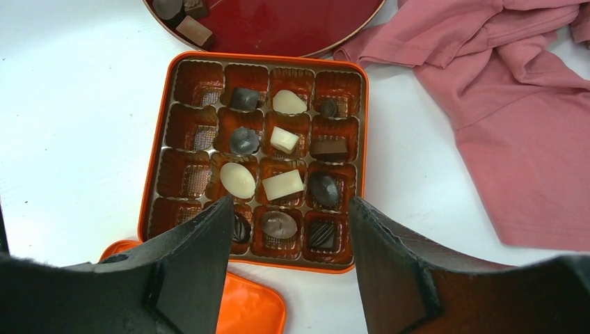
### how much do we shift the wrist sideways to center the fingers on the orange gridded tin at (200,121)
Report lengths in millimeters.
Left 93 mm.

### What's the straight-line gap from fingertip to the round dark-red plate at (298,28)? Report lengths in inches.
10.0 in.

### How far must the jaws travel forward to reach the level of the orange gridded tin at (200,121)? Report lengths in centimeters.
14.7 cm.

